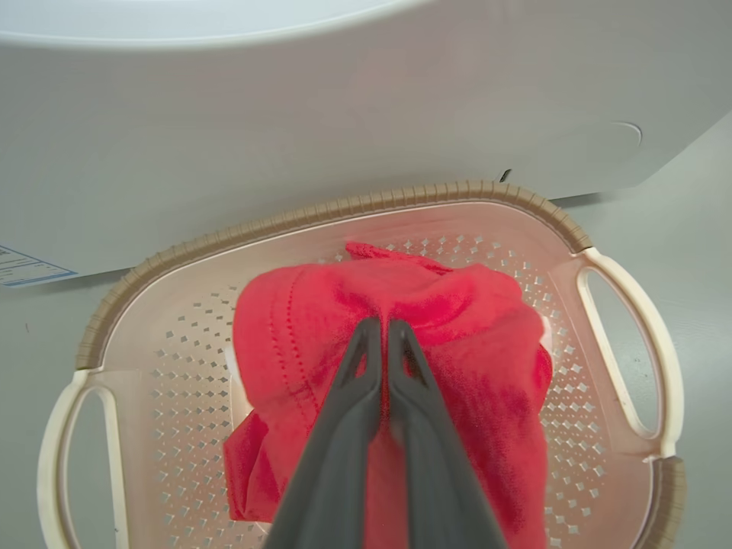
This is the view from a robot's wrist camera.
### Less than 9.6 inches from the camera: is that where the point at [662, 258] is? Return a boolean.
false

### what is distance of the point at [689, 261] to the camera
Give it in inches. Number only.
15.3

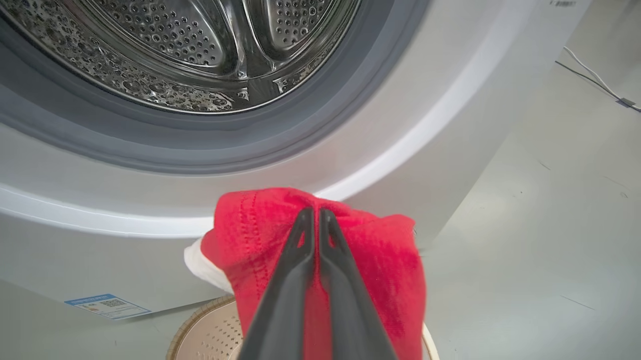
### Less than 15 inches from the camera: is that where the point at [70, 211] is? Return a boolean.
true

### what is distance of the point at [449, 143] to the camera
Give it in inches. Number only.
10.2

